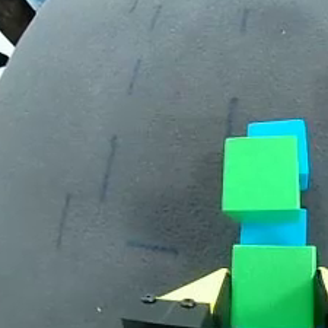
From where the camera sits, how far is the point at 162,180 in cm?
19.7

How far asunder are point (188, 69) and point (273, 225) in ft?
0.454

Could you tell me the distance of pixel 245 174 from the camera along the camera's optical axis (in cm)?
11.4

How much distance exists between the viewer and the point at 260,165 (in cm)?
11.3

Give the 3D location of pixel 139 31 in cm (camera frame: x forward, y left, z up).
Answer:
(26.3, 2.9, 11.8)

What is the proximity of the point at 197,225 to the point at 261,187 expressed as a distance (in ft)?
0.243

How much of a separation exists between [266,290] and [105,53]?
243 mm

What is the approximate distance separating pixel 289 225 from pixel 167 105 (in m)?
0.125

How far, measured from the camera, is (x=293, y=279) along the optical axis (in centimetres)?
9.0

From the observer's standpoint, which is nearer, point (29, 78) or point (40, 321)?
point (40, 321)

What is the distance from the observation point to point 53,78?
0.288 m

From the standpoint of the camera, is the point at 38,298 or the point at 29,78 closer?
the point at 38,298

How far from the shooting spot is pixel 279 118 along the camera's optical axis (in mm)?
179

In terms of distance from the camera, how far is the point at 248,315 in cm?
9.3

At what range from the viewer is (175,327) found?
7.4 centimetres

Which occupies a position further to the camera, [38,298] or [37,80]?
[37,80]

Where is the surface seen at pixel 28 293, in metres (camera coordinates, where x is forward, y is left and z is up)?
(0.213, 0.116, -0.098)
